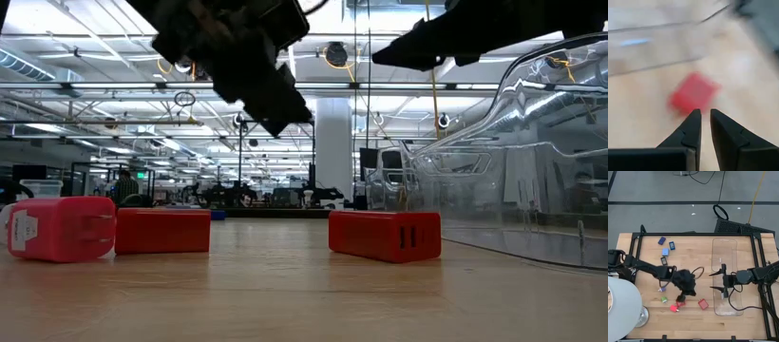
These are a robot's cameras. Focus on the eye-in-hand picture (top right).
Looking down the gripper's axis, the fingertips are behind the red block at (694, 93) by 9cm.
